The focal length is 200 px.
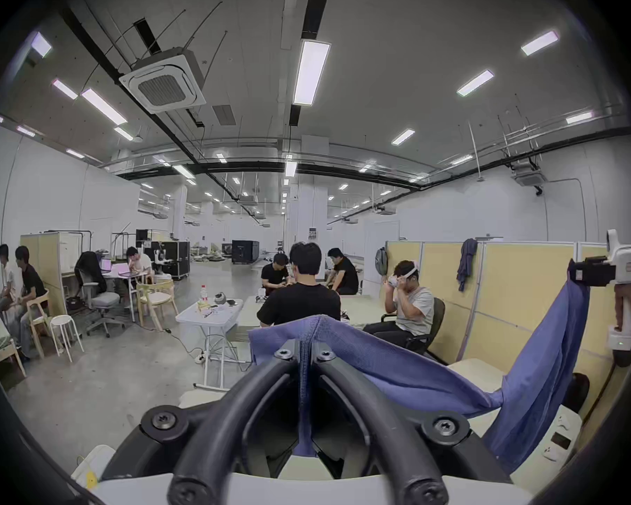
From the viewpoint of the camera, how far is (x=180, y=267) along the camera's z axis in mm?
5428

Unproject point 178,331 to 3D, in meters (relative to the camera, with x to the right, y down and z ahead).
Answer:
(-1.956, 1.128, 2.259)

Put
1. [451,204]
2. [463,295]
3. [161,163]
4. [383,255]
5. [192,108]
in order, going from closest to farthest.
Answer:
[463,295], [383,255], [192,108], [161,163], [451,204]

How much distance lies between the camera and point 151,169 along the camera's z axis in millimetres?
4866

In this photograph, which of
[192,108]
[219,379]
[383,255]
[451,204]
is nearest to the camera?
[219,379]

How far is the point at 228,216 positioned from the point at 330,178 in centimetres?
469.0

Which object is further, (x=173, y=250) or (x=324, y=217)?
(x=324, y=217)

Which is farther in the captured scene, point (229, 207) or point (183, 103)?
point (229, 207)

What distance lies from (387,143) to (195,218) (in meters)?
8.464

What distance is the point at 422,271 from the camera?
7.813 ft

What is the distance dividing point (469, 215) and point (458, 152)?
2560 millimetres

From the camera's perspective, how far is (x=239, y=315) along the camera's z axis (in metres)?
1.953

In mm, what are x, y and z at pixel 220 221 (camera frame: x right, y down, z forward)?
(-4140, -1392, 8006)

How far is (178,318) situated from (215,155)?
6170 millimetres

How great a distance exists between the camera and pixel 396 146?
6.583 m

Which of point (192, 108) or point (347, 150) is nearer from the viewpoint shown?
point (192, 108)

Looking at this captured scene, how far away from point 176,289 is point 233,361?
12.481ft

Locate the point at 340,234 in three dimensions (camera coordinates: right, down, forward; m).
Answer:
(1.060, -0.765, 8.298)

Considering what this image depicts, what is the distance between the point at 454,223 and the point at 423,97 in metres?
4.803

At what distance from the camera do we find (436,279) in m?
2.094

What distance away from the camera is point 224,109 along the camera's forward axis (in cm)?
450.3

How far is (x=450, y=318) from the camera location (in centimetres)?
176.7

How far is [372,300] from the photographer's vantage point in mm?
2855
